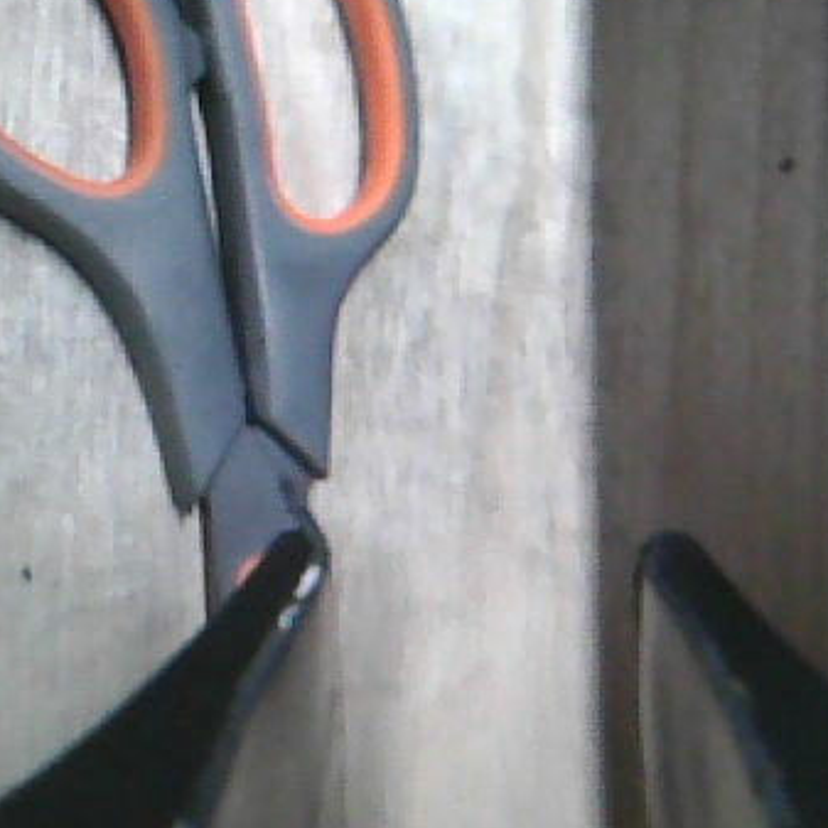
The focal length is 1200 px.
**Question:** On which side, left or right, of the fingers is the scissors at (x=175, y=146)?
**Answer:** Left

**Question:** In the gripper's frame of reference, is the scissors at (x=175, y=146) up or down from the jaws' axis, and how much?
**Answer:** Up by 2.8 cm

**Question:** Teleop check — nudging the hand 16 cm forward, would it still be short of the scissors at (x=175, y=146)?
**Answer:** No

